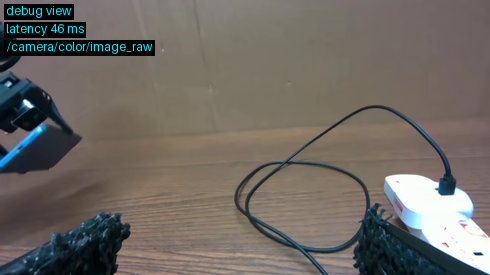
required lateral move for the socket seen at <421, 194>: right
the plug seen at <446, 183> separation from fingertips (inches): 11
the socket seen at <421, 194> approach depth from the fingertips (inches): 6
